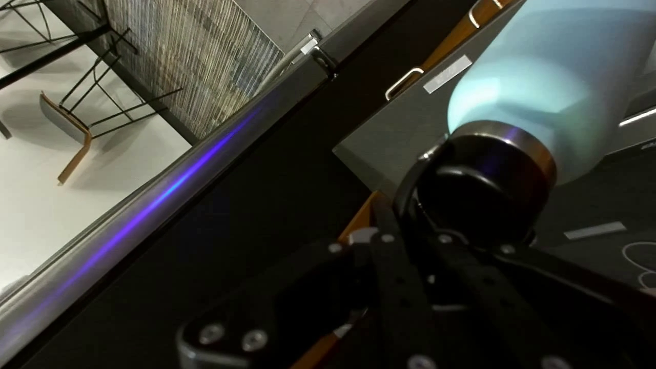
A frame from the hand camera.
Which of pixel x=120, y=20 and pixel x=325, y=17 is at the greater distance from the camera?
Answer:
Pixel x=120, y=20
What depth does the camera see the black loop handle at pixel x=410, y=184 at?
Answer:
15.7 cm
how far away is pixel x=346, y=75 from the camera in this shot
Answer:
80.9 cm
What is the Euclidean distance between the black loop handle at pixel x=410, y=184 and pixel x=200, y=143?
Answer:
58.1 cm
i need the depth for pixel x=203, y=342
Answer:
8.2 cm
quick check: pixel x=176, y=73 or pixel x=200, y=143 closer to cam?
Answer:
Pixel x=200, y=143
